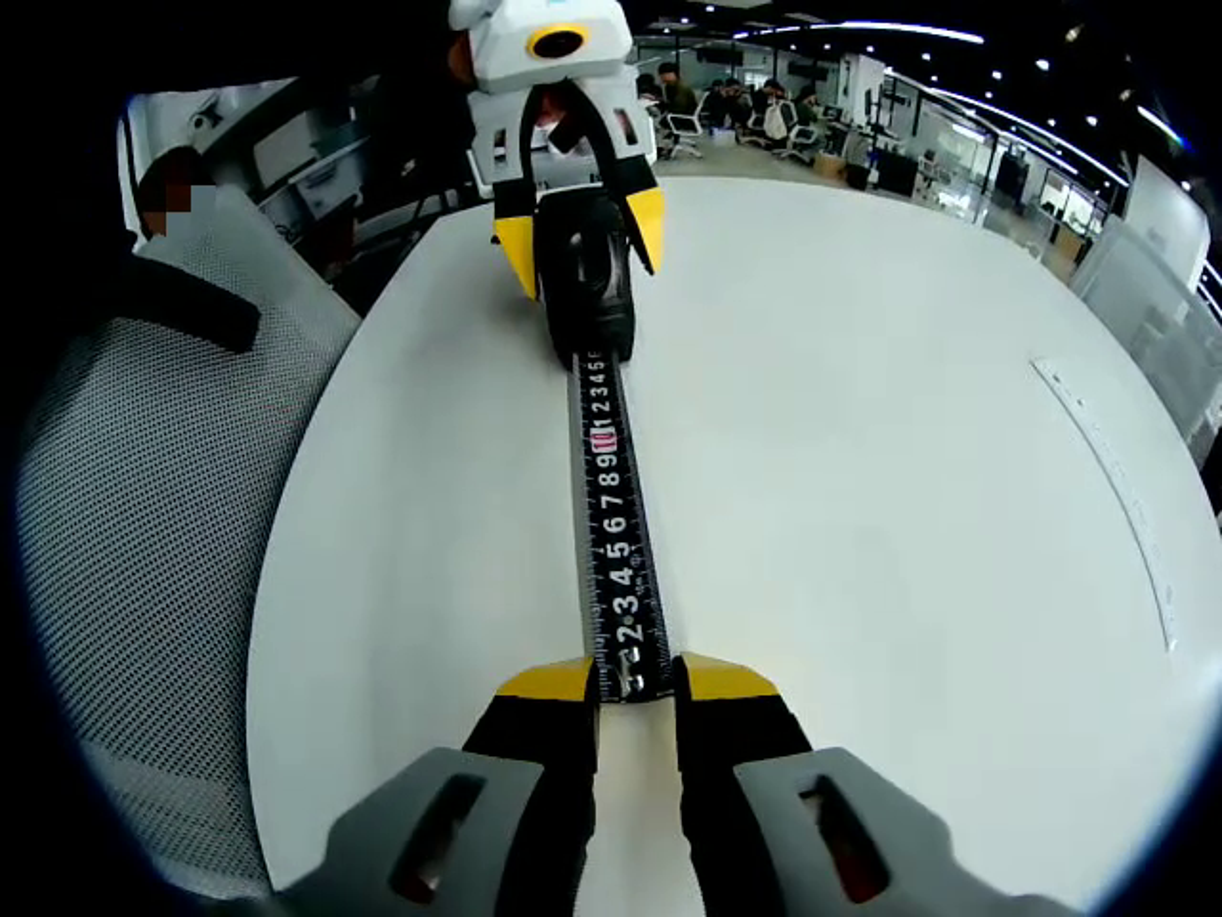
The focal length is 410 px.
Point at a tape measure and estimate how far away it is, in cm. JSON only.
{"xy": [625, 621], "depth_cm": 12.0}
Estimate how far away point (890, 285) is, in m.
0.274
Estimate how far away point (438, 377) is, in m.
0.221
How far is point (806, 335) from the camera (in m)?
0.226
